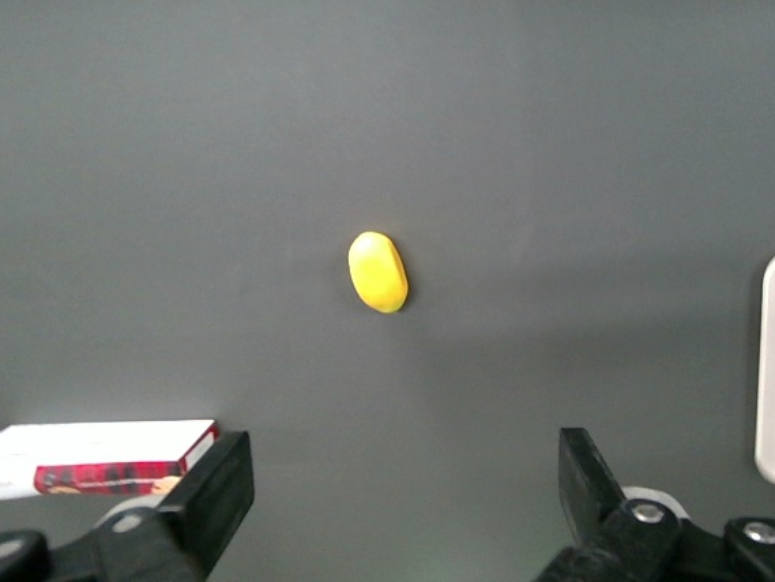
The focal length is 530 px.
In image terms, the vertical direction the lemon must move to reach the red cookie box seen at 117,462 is down.
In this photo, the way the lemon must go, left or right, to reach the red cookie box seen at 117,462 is left.
